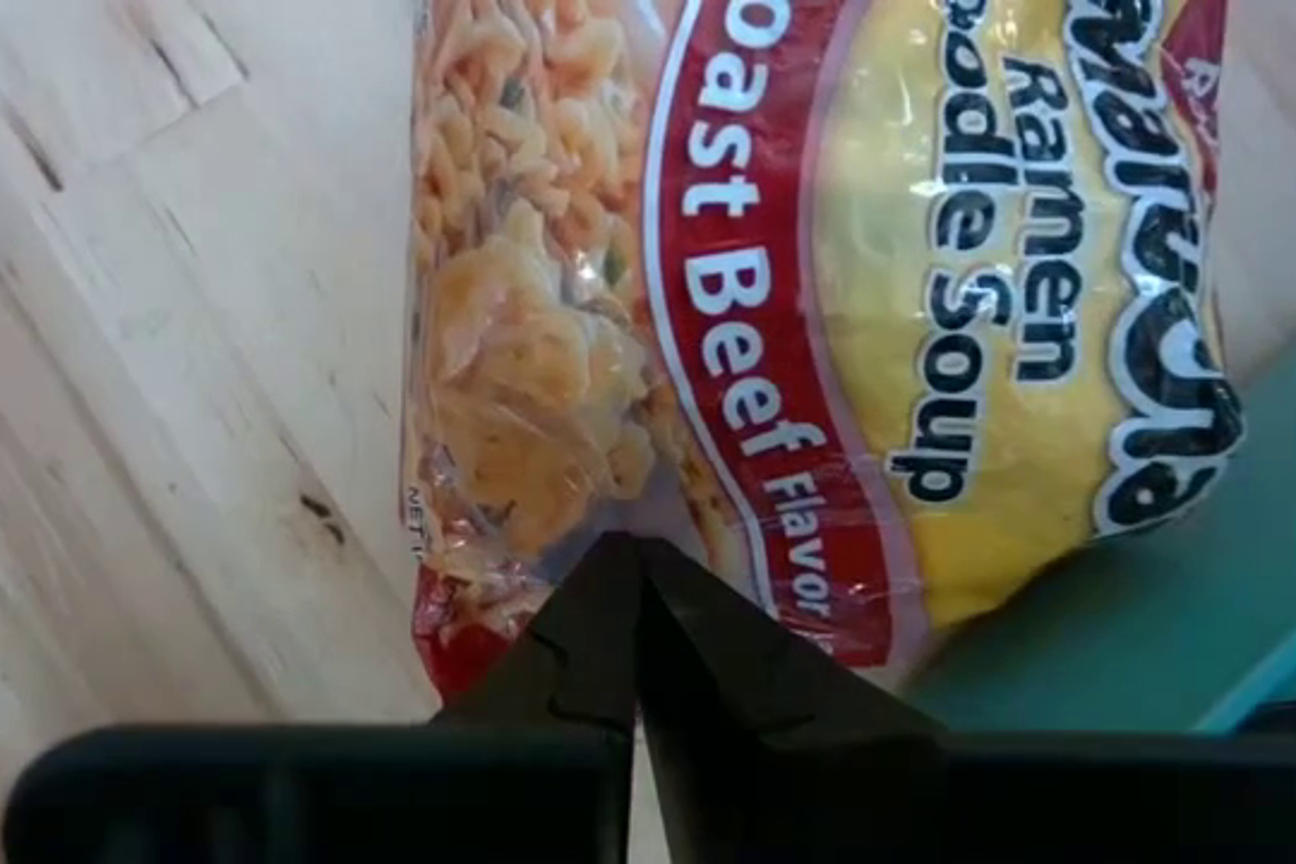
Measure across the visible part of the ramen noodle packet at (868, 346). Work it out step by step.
Real span ~ 9.4 cm
Opposite edges: (414, 346), (1220, 346)
Apparent span = 1220 - 414 = 806 px
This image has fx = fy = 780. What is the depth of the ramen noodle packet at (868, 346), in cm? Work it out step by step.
Depth = focal length * real span / apparent span = 780 * 9.4 / 806 = 9.1 cm
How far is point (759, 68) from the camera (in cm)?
8.2
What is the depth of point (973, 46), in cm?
8.2
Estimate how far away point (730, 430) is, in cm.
9.2
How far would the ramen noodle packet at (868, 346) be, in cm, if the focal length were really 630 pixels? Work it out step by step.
Depth = focal length * real span / apparent span = 630 * 9.4 / 806 = 7.3 cm
